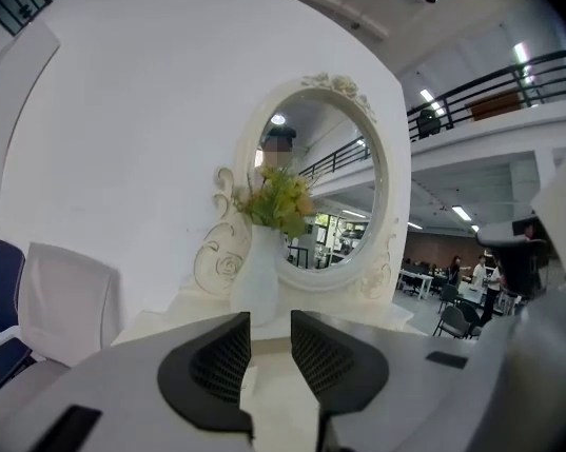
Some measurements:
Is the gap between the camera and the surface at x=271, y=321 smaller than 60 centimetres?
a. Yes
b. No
a. Yes
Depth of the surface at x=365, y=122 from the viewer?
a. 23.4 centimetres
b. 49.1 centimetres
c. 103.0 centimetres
b. 49.1 centimetres
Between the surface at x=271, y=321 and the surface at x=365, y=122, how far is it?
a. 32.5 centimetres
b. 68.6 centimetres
b. 68.6 centimetres
